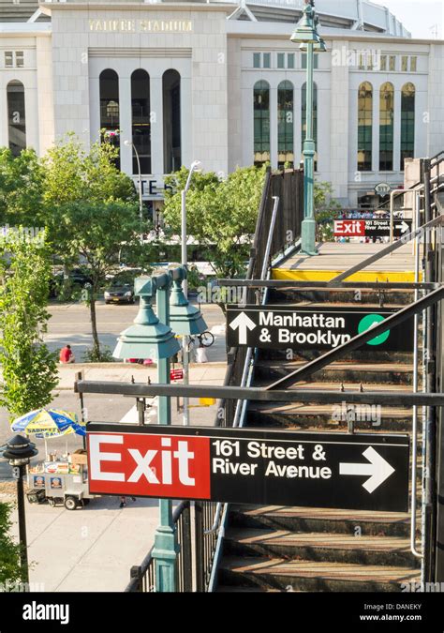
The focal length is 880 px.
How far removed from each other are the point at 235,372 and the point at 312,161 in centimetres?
708

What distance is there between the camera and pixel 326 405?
9.74 m

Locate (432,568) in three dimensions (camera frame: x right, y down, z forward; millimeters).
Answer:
(1684, 2018, 7039)

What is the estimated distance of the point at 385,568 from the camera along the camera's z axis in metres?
8.01

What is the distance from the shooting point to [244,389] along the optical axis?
17.3 feet

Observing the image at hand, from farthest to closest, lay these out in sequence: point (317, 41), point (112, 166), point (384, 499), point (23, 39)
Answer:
1. point (23, 39)
2. point (112, 166)
3. point (317, 41)
4. point (384, 499)

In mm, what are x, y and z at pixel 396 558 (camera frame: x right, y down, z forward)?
(1591, 2202, 8008)

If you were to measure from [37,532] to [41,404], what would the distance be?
411cm

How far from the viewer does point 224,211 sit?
33219mm

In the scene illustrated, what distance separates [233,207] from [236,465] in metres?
28.1

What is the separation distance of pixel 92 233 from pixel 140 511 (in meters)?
16.8

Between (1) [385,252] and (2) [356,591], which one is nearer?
(2) [356,591]

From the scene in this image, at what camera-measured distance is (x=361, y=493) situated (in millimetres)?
5262

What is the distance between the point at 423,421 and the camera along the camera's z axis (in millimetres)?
7945

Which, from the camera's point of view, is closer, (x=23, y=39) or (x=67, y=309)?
(x=67, y=309)

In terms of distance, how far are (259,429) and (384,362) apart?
512 cm

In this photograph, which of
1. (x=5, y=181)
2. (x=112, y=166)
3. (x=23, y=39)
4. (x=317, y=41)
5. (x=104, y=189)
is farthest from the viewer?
(x=23, y=39)

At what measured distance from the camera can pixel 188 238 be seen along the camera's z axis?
37.6 metres

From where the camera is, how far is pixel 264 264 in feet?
37.2

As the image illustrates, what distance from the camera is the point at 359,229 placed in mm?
18672

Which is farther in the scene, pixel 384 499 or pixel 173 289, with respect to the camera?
pixel 173 289

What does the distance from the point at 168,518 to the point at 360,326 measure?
2.05m

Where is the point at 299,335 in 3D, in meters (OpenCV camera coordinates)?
(0.60, 0.15, 6.86)
